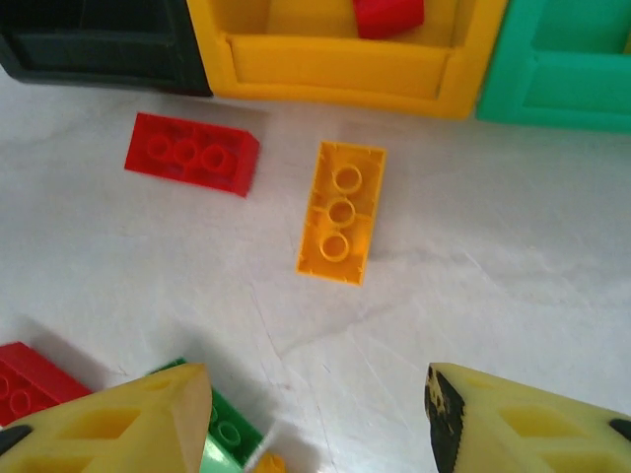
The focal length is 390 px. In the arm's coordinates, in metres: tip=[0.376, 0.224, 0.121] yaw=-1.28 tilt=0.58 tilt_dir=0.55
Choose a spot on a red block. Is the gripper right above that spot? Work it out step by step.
Red block: pixel (213, 157)
Spot straight below the gripper: (350, 326)
Offset right in the image ≈ -0.066 m
Offset up in the image ≈ 0.087 m
Image right, in the arm's axes = (cos(yaw), sin(yaw)) = (cos(-1.28), sin(-1.28)) = (0.287, -0.958)
Image up, in the arm's axes = (-sin(yaw), cos(yaw)) = (0.958, 0.287)
Move = offset right × image right + offset up × image up = -0.066 × (0.287, -0.958) + 0.087 × (0.958, 0.287) = (0.064, 0.088) m
Goal = tip + move = (0.376, 0.224) + (0.064, 0.088) = (0.440, 0.312) m
Length of the move = √(0.064² + 0.088²) = 0.109 m
Lined up (within 0.02 m)? 0.109 ≥ 0.02, so no
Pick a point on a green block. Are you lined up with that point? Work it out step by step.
Green block: pixel (233, 439)
Spot straight below the gripper: (350, 326)
Offset right in the image ≈ -0.060 m
Offset up in the image ≈ -0.056 m
Image right, in the arm's axes = (cos(yaw), sin(yaw)) = (cos(-1.28), sin(-1.28)) = (0.287, -0.958)
Image up, in the arm's axes = (-sin(yaw), cos(yaw)) = (0.958, 0.287)
Move = offset right × image right + offset up × image up = -0.060 × (0.287, -0.958) + (-0.056) × (0.958, 0.287) = (-0.071, 0.041) m
Goal = tip + move = (0.376, 0.224) + (-0.071, 0.041) = (0.305, 0.265) m
Length of the move = √((-0.071)² + 0.041²) = 0.082 m
Lined up (within 0.02 m)? 0.082 ≥ 0.02, so no
